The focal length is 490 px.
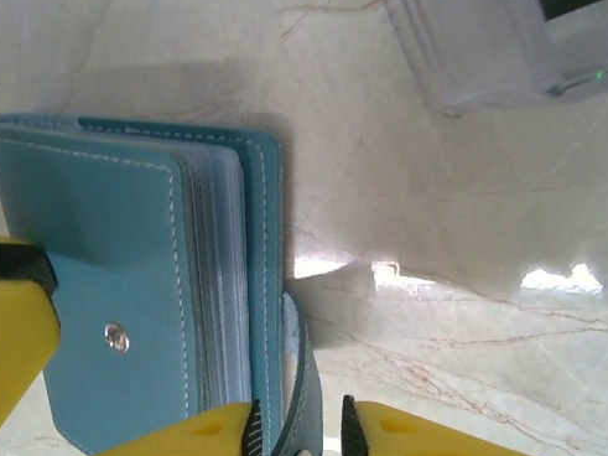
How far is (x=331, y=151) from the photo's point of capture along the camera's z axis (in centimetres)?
11.4

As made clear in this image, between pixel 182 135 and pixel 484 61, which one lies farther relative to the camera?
pixel 182 135

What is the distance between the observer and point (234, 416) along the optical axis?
8.0 cm

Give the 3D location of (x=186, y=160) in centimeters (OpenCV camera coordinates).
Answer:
(-2.5, -1.4, 10.2)

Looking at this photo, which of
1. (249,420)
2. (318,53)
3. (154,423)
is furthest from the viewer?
(154,423)

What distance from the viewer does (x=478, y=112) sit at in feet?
0.331

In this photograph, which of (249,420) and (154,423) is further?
(154,423)

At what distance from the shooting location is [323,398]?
0.462ft

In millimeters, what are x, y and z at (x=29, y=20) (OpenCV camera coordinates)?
(-71, -54, 125)

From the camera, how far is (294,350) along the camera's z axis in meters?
0.133

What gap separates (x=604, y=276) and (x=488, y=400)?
0.141ft

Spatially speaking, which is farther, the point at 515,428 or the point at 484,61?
the point at 515,428

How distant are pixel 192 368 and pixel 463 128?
8.2cm

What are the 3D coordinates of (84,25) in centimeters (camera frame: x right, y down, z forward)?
(-5.5, -5.1, 12.1)

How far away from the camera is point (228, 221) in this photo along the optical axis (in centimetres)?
11.0

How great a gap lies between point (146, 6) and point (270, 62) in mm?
33

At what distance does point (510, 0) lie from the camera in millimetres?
92

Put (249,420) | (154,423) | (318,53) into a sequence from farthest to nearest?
(154,423), (318,53), (249,420)

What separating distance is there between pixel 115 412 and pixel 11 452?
0.371 ft

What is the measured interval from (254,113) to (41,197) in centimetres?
5.9

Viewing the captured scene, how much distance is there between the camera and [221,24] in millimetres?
111

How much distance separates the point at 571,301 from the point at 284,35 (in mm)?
87

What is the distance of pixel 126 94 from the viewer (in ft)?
0.408
